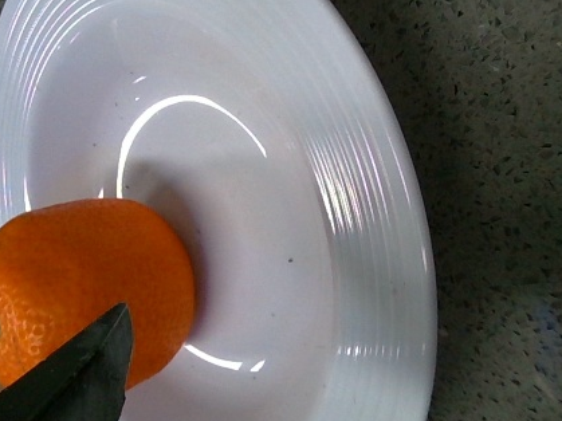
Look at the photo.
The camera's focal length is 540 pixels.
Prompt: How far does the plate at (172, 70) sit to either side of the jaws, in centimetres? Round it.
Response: 5 cm left

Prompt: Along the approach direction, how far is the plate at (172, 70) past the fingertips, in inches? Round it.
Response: about 4 in

